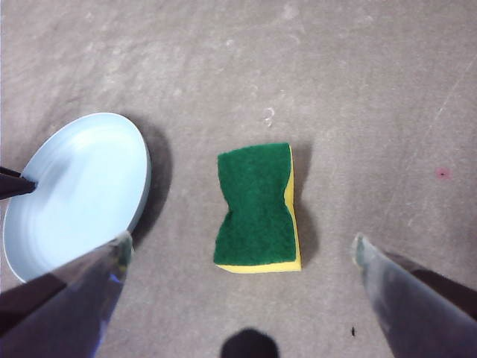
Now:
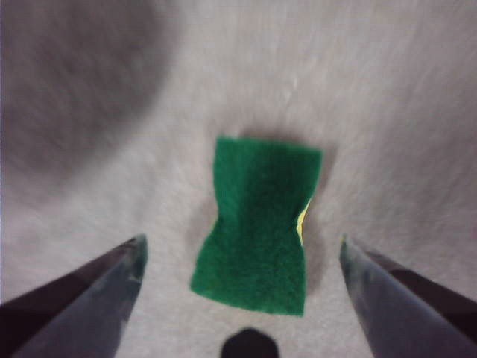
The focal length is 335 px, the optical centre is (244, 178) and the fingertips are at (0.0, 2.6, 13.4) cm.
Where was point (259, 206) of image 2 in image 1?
[250, 190]
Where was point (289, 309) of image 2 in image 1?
[284, 255]
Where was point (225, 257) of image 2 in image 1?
[234, 232]
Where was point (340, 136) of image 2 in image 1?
[312, 137]
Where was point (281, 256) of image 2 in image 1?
[272, 221]
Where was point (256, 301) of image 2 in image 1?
[258, 256]
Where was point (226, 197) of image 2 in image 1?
[229, 193]
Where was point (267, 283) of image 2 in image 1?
[265, 242]
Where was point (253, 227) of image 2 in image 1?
[249, 206]
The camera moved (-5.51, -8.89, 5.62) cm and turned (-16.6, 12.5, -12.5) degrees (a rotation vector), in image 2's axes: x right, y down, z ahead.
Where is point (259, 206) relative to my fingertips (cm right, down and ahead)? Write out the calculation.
In image 1: (250, 190)
Lens distortion: small
With the camera's turn undone = (250, 190) rotated by (16.6, -12.5, 12.5) degrees = (183, 83)
Parallax in y = 83 - 206 = -123 px
Pixels from centre = 83 - 178 = -95 px
Depth = (focal length * move down - pixels from centre * move ahead) / parallax = (335 * (-8.89) - (-95) * 5.62) / (-123) = (-2978.15 - (-533.9)) / (-123) = -2444.25 / (-123) = 19.9 cm
Right of the camera = (x - centre x) * depth / focal length = (259 - 244) * 19.9 / 335 = 0.9 cm
Down from the camera = (y - centre y) * depth / focal length = (206 - 178) * 19.9 / 335 = 1.7 cm
Offset = (right, down, depth) - fingertips = (0.9, 1.7, 19.9) - (0.0, 2.6, 13.4) = (0.9, -0.9, 6.5) cm
Would the fingertips close on that exact spot? no
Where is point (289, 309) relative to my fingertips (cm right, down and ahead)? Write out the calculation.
In image 1: (284, 255)
Lens distortion: small
With the camera's turn undone = (284, 255) rotated by (16.6, -12.5, 12.5) degrees = (204, 156)
Parallax in y = 156 - 309 = -153 px
Pixels from centre = 156 - 178 = -22 px
Depth = (focal length * move down - pixels from centre * move ahead) / parallax = (335 * (-8.89) - (-22) * 5.62) / (-153) = (-2978.15 - (-123.64)) / (-153) = -2854.51 / (-153) = 18.7 cm
Right of the camera = (x - centre x) * depth / focal length = (289 - 244) * 18.7 / 335 = 2.5 cm
Down from the camera = (y - centre y) * depth / focal length = (309 - 178) * 18.7 / 335 = 7.3 cm
Offset = (right, down, depth) - fingertips = (2.5, 7.3, 18.7) - (0.0, 2.6, 13.4) = (2.5, 4.7, 5.3) cm
Would the fingertips close on that exact spot? no
